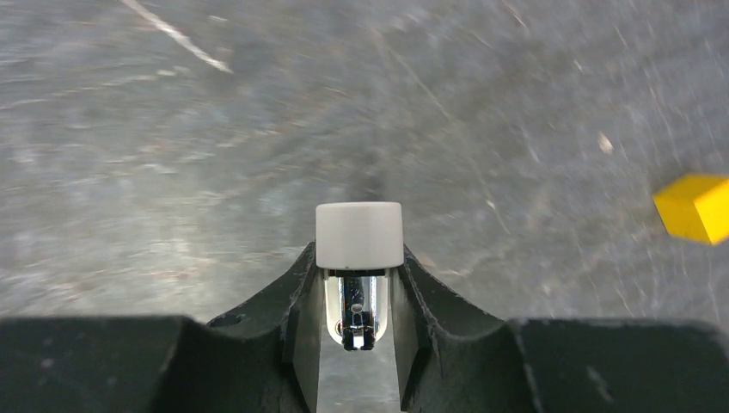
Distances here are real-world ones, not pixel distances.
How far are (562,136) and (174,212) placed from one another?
0.204 metres

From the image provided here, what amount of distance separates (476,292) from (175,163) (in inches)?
6.67

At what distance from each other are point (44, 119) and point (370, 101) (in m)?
0.153

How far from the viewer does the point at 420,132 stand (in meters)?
0.189

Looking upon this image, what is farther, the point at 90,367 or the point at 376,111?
the point at 376,111

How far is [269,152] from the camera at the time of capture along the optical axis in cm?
18.3

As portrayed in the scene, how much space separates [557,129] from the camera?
7.72 inches

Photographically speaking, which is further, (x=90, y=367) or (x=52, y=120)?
(x=52, y=120)

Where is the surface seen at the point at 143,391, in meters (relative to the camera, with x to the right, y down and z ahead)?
(-0.018, 0.015, 0.030)

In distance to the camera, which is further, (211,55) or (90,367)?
(211,55)

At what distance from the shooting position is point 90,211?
179mm

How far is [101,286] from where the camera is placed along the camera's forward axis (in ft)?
0.603

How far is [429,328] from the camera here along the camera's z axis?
67mm

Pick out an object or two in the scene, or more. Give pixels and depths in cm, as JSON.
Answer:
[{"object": "stapler", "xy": [359, 234], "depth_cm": 10.8}, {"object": "yellow cube", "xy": [695, 206], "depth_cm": 18.6}]

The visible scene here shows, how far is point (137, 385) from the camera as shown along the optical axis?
30 mm

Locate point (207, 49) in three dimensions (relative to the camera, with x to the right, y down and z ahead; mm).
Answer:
(-73, -75, 174)

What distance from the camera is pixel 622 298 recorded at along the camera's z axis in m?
0.213

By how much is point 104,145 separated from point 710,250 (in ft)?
1.091
